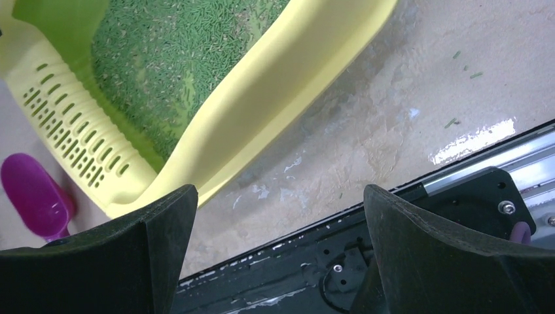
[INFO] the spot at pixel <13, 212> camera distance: 47 centimetres
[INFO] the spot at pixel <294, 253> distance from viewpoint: 34 centimetres
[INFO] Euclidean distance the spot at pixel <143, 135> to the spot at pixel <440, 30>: 35 centimetres
